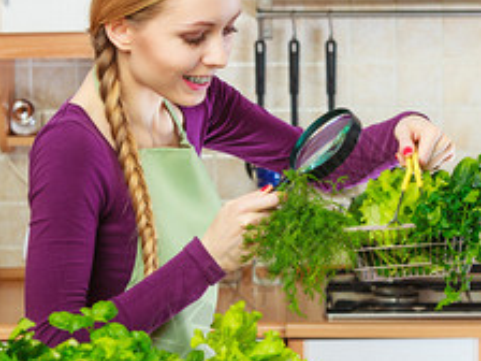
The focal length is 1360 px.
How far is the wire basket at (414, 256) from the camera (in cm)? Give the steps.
Edge pixels: (353, 265), (473, 263)
Physical size ~ 15.2 cm
Size in pixels = sqrt((473 - 353)**2 + (265 - 263)**2) = 120 px
Depth = focal length * physical size / size in pixels = 1360 * 15.2 / 120 = 172.3 cm
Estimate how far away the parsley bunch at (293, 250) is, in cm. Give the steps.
Edge pixels: (272, 192), (348, 266)
Physical size ~ 13.2 cm
Size in pixels = sqrt((348 - 272)**2 + (266 - 192)**2) = 106 px
Depth = focal length * physical size / size in pixels = 1360 * 13.2 / 106 = 169.4 cm
